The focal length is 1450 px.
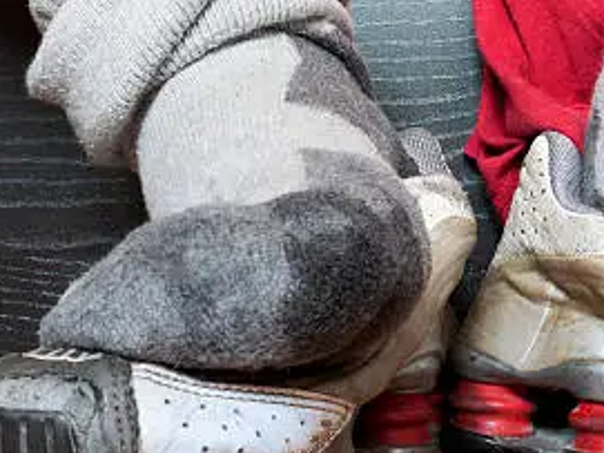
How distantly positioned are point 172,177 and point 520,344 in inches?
9.4

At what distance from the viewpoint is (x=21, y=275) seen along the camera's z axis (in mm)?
906

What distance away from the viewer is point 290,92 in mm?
598

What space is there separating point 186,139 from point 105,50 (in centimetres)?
6

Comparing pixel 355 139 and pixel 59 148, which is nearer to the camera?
pixel 355 139

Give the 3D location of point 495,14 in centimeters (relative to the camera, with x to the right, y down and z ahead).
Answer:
(11, -12, 85)

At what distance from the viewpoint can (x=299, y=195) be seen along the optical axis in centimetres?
51

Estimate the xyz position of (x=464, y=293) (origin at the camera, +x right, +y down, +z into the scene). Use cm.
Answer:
(10, 4, 87)

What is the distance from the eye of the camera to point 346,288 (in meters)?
0.50

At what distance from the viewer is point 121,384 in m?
0.47

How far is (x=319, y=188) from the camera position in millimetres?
518

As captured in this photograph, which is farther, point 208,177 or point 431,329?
point 431,329

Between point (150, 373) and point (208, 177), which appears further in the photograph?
point (208, 177)

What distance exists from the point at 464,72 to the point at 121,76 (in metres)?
0.34

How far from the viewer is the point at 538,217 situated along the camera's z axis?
0.72 m

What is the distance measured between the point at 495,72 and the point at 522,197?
12 cm

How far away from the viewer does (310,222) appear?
1.62 ft

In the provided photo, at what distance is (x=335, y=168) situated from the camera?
0.55 m

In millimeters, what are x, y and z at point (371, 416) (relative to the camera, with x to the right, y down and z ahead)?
(33, 91, 702)

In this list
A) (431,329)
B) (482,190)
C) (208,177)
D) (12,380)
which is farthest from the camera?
(482,190)

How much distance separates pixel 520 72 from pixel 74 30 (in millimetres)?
312

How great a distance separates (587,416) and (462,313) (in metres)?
0.17

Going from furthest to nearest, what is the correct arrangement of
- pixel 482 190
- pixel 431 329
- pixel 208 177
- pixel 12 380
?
pixel 482 190 → pixel 431 329 → pixel 208 177 → pixel 12 380
